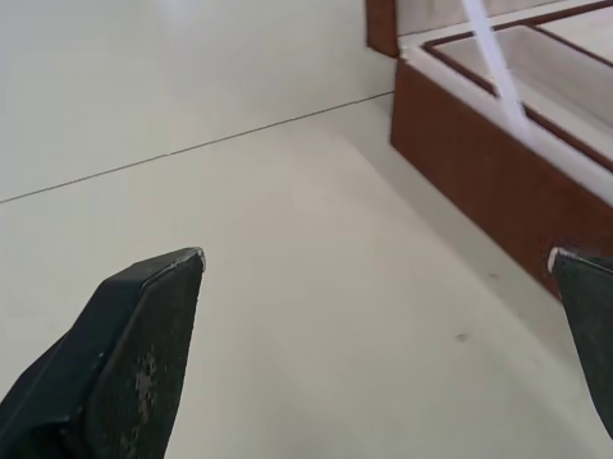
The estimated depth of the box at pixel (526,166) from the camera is 7.2 in.
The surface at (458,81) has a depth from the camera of 8.2 in.
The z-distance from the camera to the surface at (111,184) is 10.4 in.
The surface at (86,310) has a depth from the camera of 2.8 in.
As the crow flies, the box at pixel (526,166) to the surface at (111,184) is 7.8 in.
